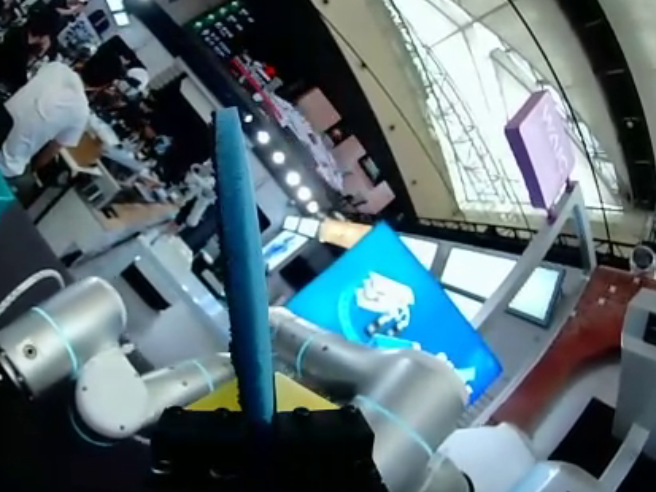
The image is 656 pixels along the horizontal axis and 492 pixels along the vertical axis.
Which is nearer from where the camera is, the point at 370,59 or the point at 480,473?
the point at 480,473

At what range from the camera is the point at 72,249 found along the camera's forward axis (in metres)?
1.935

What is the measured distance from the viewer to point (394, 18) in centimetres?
512.9

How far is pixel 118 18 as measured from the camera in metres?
4.954

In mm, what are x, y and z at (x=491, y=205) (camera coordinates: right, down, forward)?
(2855, -677, 5302)

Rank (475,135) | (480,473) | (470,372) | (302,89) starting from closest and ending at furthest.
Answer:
(480,473) < (470,372) < (475,135) < (302,89)

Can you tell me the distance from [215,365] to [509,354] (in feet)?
8.386

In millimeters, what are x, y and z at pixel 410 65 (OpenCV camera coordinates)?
(1709, -3381, 5644)

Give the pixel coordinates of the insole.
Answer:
[243, 284]

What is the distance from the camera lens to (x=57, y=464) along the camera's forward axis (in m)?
0.315

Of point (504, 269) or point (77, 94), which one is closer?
point (77, 94)

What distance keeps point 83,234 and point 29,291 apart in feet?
5.831

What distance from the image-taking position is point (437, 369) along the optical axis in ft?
1.135

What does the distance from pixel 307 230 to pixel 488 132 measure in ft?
13.056

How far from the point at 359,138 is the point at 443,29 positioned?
9.845 feet

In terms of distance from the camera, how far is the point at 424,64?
5.313 m

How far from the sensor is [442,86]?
527.1cm

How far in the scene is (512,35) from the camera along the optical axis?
140.97 inches
